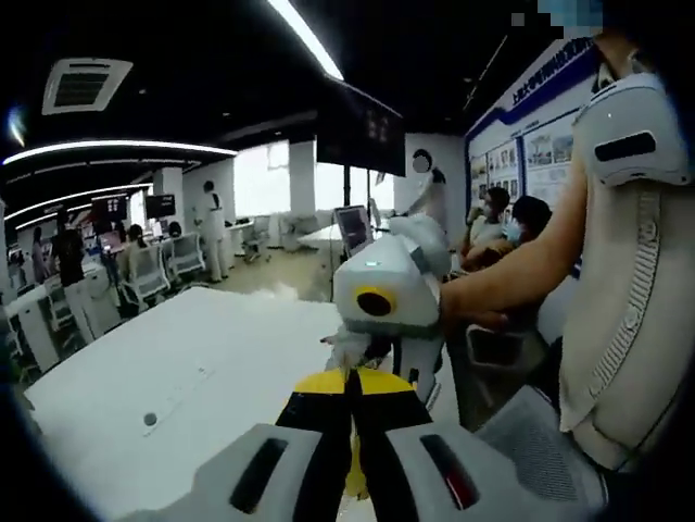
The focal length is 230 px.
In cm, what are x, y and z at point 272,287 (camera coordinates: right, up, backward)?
(-111.6, -37.3, -307.8)

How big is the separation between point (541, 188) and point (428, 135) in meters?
3.256

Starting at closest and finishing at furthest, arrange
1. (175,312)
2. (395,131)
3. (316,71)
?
(175,312)
(395,131)
(316,71)

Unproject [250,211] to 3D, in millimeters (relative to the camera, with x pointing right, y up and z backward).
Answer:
(-2520, 1227, -5243)

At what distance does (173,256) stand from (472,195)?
4874 mm

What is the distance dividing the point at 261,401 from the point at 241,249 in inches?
184.58

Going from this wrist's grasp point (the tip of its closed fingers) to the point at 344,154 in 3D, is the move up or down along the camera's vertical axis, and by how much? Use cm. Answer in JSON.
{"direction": "up", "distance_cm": 43.5}

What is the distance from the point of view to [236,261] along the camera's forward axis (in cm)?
449.8

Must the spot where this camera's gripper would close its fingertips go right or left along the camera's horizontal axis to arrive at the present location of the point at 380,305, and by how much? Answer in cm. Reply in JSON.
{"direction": "right", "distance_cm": 2.1}

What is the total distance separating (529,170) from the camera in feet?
5.290

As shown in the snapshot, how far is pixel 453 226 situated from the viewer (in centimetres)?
433.7

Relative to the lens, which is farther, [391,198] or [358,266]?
[391,198]

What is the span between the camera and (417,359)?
0.502ft

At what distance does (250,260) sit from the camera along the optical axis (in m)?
4.400

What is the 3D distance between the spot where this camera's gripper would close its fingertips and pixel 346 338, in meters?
0.058

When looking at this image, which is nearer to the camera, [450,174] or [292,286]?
[292,286]

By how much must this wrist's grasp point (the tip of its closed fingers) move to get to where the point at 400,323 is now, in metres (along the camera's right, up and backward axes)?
(0.037, 0.006, -0.033)

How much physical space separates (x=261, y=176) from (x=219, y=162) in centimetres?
149.6

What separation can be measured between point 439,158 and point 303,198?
10.110ft

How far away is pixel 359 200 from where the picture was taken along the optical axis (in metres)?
4.805

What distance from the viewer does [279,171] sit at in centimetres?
494.0

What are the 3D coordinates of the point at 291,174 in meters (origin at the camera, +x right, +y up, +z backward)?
(-1.390, 1.994, -4.935)

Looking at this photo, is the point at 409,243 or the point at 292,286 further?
the point at 292,286

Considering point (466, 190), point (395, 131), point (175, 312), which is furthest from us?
point (466, 190)

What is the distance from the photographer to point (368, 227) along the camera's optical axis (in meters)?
1.150

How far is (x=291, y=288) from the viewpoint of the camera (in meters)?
3.023

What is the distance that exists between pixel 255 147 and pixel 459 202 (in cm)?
496.0
